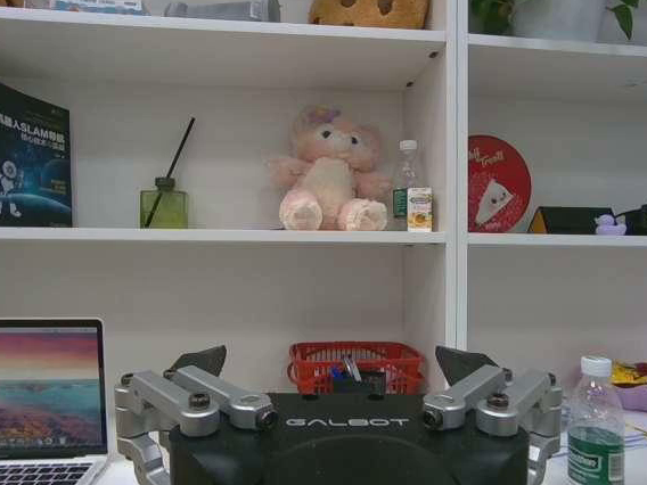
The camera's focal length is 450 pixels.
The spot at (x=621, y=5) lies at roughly 0.924 meters from the camera.
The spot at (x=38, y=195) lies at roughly 0.818 meters from the camera.
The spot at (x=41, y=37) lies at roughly 0.733 meters from the camera.
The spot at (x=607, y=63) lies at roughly 0.845 meters from the camera.
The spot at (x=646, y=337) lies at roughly 1.065 meters from the camera.
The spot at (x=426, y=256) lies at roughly 0.853 meters from the camera.
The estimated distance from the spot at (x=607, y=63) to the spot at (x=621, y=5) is 0.182 meters.
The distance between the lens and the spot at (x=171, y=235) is 0.626 meters.
